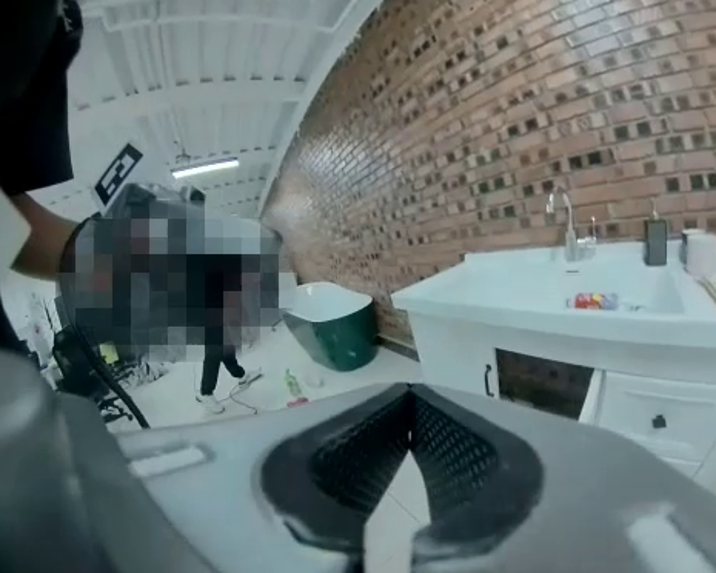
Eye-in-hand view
i need the depth for the spot at (324,179) -> About 2.17 metres
Do you think the spot at (504,113) or the spot at (270,342) is closer to the camera? -> The spot at (504,113)
How far away does the spot at (444,344) sit from the point where this was shot? -> About 0.73 metres
i need the depth for the spot at (248,444) -> About 0.06 metres
